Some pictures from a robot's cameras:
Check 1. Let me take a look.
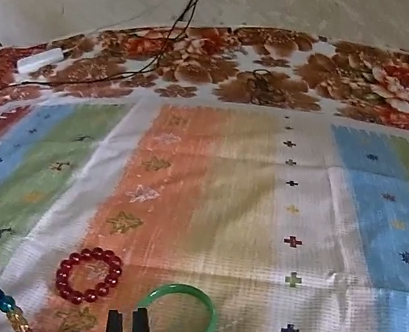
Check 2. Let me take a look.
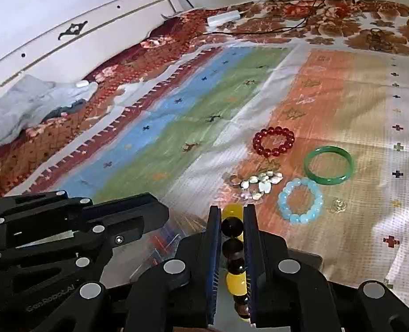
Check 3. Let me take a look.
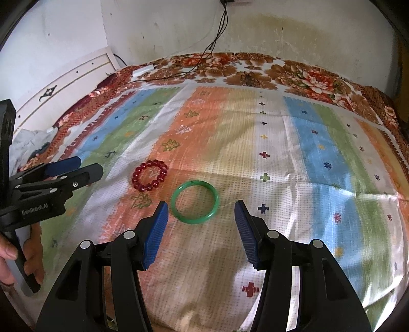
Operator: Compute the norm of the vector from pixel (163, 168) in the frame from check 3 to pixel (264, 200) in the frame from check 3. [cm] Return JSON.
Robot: {"answer_cm": 18.4}
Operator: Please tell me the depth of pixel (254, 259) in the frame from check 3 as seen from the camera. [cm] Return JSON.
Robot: {"answer_cm": 7.1}
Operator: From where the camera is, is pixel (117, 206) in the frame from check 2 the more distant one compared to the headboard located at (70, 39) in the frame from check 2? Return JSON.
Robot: {"answer": false}
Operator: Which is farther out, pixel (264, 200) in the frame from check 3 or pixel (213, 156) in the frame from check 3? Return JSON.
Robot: {"answer": "pixel (213, 156) in the frame from check 3"}
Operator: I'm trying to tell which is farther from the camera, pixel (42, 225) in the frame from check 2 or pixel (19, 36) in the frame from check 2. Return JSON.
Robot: {"answer": "pixel (19, 36) in the frame from check 2"}
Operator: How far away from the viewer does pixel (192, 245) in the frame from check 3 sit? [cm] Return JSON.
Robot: {"answer_cm": 18.9}
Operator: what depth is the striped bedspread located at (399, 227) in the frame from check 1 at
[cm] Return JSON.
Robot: {"answer_cm": 40.4}
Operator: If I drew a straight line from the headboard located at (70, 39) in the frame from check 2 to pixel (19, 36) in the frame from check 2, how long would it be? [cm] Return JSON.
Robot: {"answer_cm": 21.9}
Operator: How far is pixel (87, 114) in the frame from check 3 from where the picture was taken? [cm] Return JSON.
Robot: {"answer_cm": 54.1}
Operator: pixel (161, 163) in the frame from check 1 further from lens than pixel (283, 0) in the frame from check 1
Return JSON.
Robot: {"answer": false}
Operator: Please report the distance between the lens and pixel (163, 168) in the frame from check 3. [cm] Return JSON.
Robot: {"answer_cm": 28.1}
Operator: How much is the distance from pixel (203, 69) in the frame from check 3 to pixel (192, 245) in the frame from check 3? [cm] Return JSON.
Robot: {"answer_cm": 76.7}
